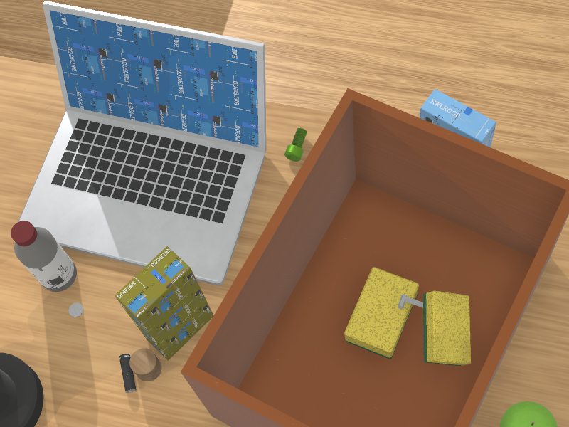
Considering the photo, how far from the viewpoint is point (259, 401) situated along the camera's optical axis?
1.035 m

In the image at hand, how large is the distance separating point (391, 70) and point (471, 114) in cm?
107.7

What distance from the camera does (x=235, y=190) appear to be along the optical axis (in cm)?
137.5

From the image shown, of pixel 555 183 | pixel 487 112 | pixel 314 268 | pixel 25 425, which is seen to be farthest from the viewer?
pixel 487 112

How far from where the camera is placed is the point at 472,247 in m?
1.318

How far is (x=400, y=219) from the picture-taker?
1344 mm

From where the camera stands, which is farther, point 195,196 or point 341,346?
point 195,196

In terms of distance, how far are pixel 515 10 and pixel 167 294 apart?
1457mm

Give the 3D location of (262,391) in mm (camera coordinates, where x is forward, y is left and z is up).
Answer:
(1261, 29, -232)

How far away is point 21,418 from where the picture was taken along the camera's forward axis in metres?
1.241

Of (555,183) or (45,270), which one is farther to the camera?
(45,270)

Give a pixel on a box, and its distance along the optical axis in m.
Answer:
(166, 302), 1.160 m

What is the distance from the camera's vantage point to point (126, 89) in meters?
1.384

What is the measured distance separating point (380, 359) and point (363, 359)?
0.023 m

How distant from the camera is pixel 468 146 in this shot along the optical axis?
113.9 cm

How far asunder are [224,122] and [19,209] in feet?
1.069

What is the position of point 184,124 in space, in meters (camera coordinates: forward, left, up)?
(1.401, 0.145, 0.129)

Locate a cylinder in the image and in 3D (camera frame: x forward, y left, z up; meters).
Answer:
(145,364), at (1.255, 0.180, -0.196)

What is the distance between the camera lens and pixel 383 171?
130.6cm
